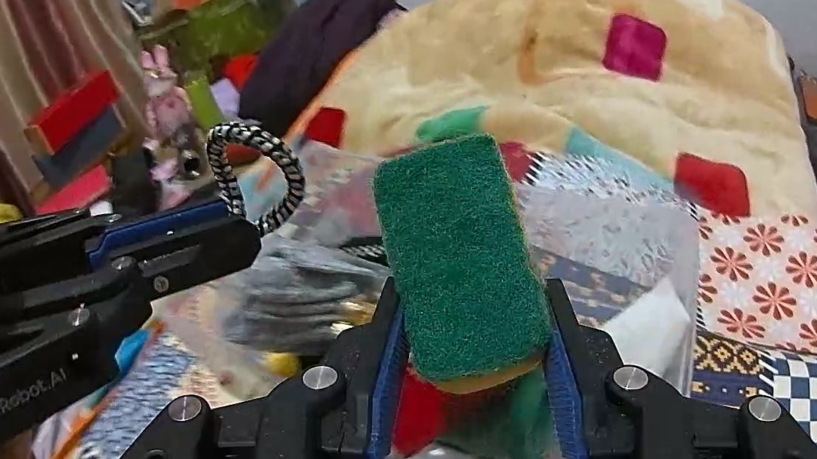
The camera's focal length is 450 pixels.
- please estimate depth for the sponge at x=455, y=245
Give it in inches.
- 4.4 inches or so.
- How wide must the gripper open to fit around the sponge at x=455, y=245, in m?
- It's about 0.033 meters across.
